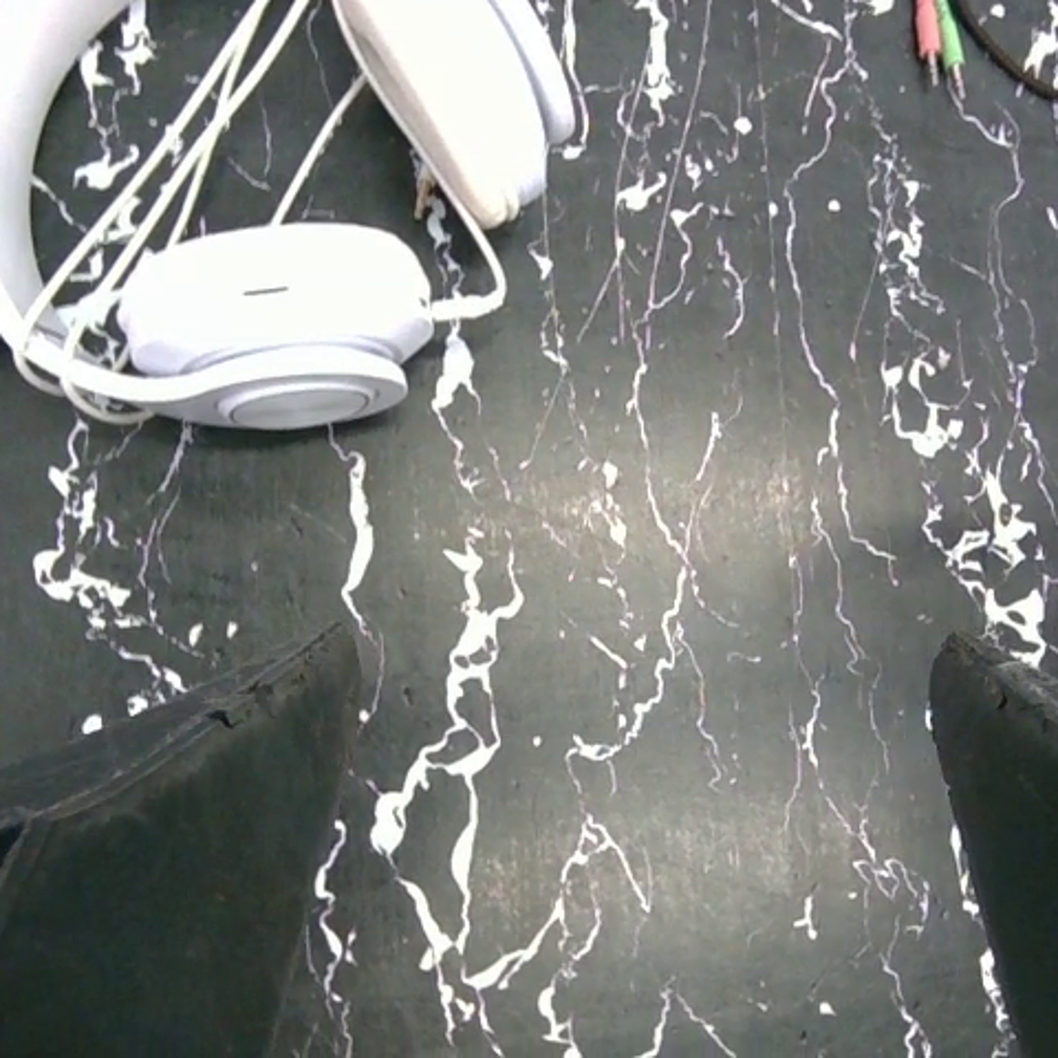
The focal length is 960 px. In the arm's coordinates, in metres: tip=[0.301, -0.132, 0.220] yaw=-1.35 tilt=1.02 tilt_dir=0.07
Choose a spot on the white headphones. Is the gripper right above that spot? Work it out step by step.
White headphones: at (274, 318)
Where the gripper would land: (515, 653)
Error right in the picture: about -0.077 m
Error up in the picture: about 0.092 m
Picture right, in the arm's axes = (cos(yaw), sin(yaw)) = (cos(-1.35), sin(-1.35)) = (0.219, -0.976)
Picture up, in the arm's axes = (-sin(yaw), cos(yaw)) = (0.976, 0.219)
Move = error right * picture right + error up * picture up = -0.077 * (0.219, -0.976) + 0.092 * (0.976, 0.219) = (0.073, 0.095) m
Goal = tip + move = (0.301, -0.132) + (0.073, 0.095) = (0.374, -0.037) m
Length of the move = sqrt(0.073^2 + 0.095^2) = 0.120 m
Lined up (within 0.02 m)? 0.120 >= 0.02, so no
